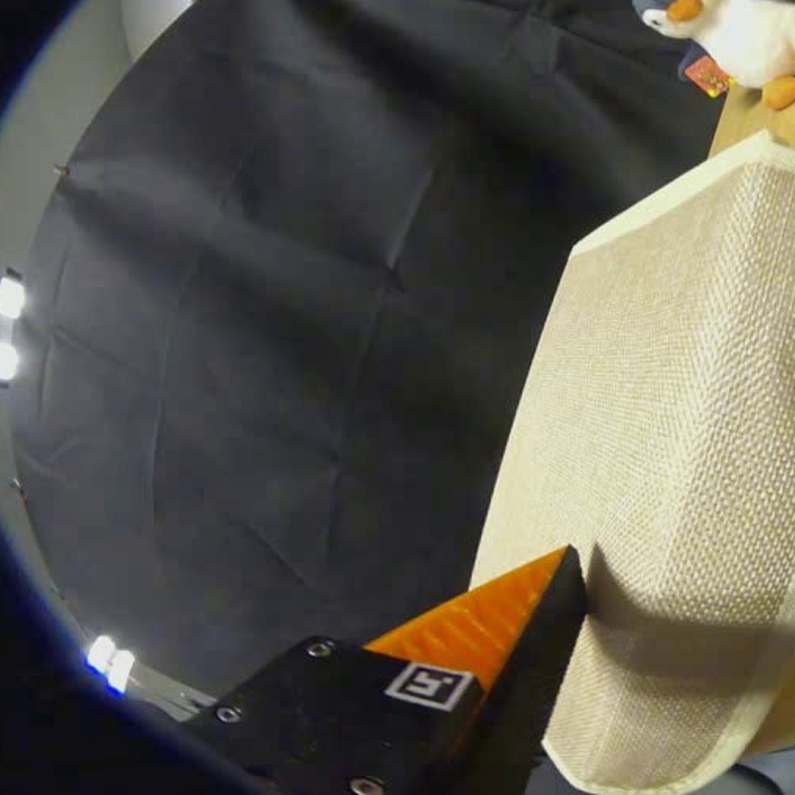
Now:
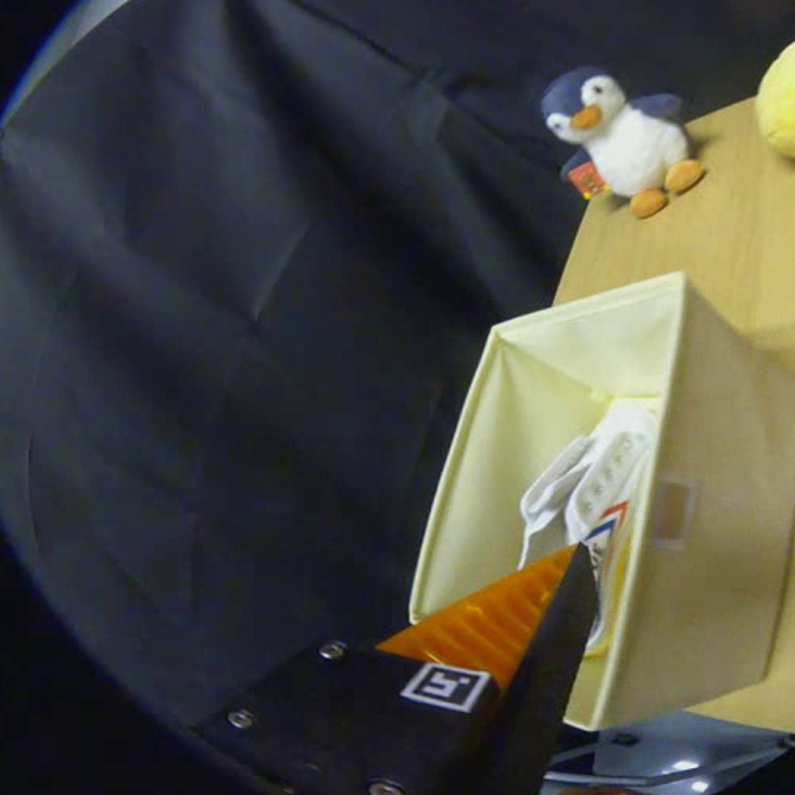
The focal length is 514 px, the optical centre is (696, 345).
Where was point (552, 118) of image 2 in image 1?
[647, 15]
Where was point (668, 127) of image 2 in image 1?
[786, 7]
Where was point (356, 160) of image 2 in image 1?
[476, 101]
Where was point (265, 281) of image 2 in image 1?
[394, 231]
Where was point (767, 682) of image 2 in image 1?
out of view
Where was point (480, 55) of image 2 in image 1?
out of view
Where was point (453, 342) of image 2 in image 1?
hidden
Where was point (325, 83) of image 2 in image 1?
[422, 35]
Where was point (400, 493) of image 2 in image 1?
hidden
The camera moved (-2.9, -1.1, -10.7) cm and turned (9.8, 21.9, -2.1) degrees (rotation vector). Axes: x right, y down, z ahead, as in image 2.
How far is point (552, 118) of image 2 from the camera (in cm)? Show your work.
In image 1: (647, 15)
Lens distortion: too large to triangulate
Estimated depth ≈ 53.8 cm
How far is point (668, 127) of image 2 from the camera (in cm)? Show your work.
In image 1: (786, 7)
Lens distortion: too large to triangulate
Estimated depth ≈ 58.2 cm
